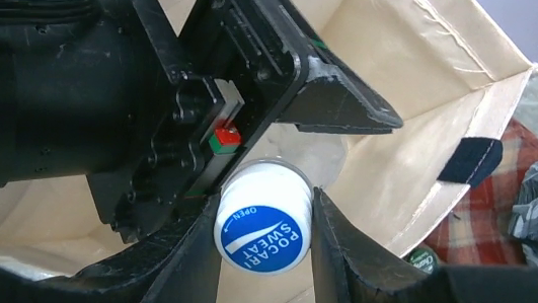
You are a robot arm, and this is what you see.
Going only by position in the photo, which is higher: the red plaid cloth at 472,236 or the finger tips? In the photo, the finger tips appear higher than the red plaid cloth at 472,236.
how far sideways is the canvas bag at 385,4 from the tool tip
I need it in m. About 0.083 m to the right, I think.
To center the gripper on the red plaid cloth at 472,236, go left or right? Pretty sure it's right.
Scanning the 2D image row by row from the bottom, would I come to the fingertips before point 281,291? No.
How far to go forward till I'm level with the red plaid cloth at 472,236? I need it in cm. Close to 15.0 cm.
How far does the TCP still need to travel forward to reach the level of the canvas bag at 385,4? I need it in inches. Roughly 7.8 in.
